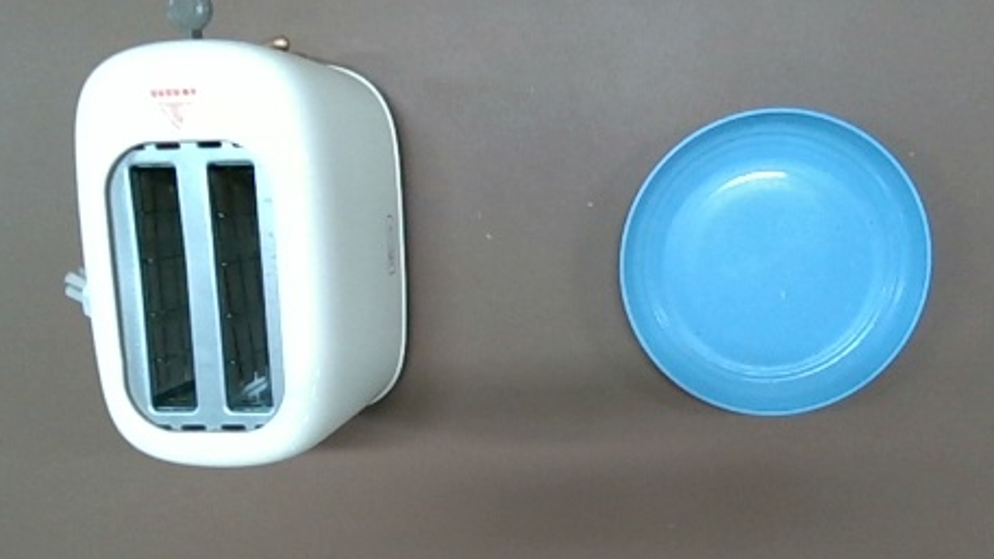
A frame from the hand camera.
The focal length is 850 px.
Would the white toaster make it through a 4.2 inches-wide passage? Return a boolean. false
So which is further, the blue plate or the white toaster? the blue plate
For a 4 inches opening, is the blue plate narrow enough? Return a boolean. false
